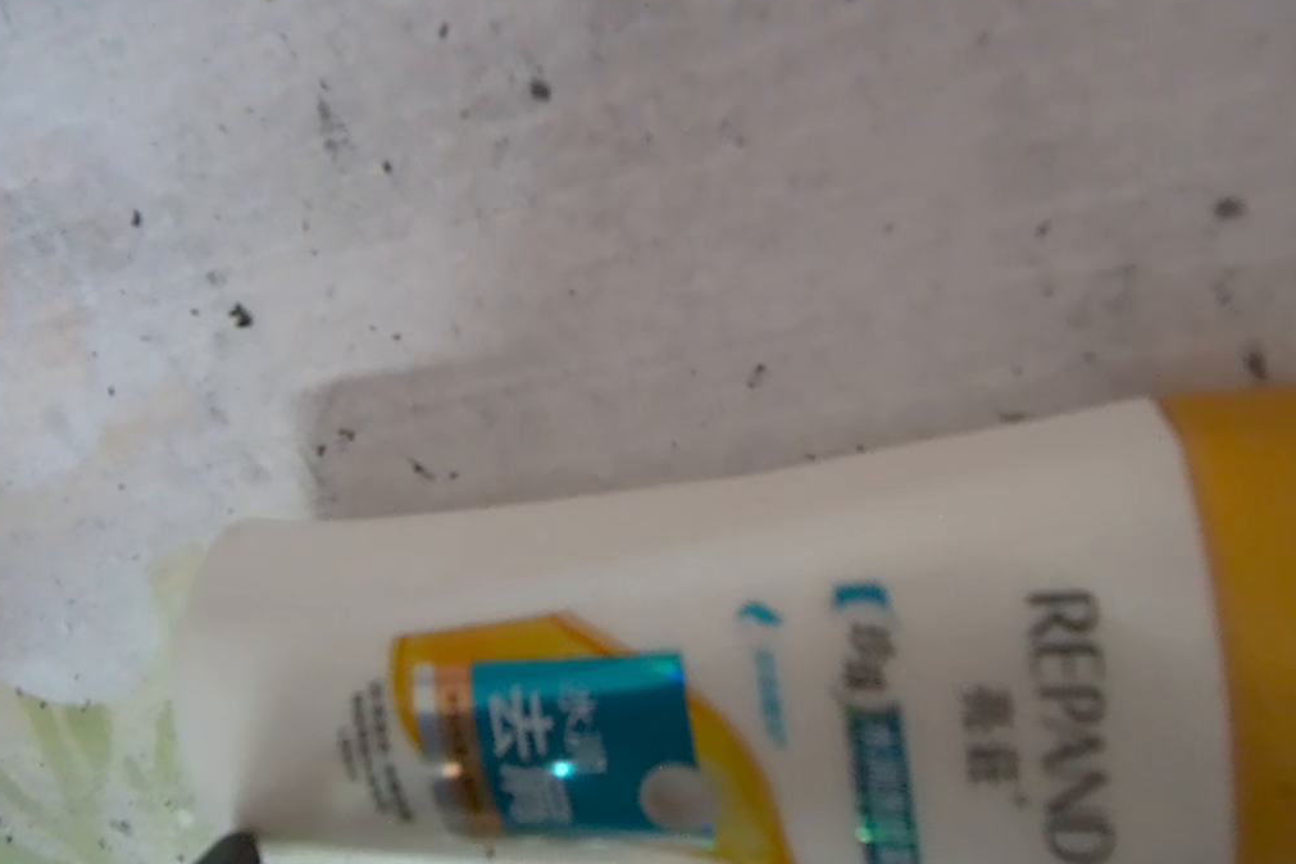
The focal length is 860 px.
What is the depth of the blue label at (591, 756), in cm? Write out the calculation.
True span ≈ 1.7 cm
Opposite edges: (587, 658), (596, 835)
Span in pixels = √((596 - 587)² + (835 - 658)²) = 177 px
Depth = focal length × true span / span in pixels = 860 × 1.7 / 177 = 8.3 cm
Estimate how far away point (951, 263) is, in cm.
8.9
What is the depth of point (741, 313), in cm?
9.6
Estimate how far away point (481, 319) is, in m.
0.106
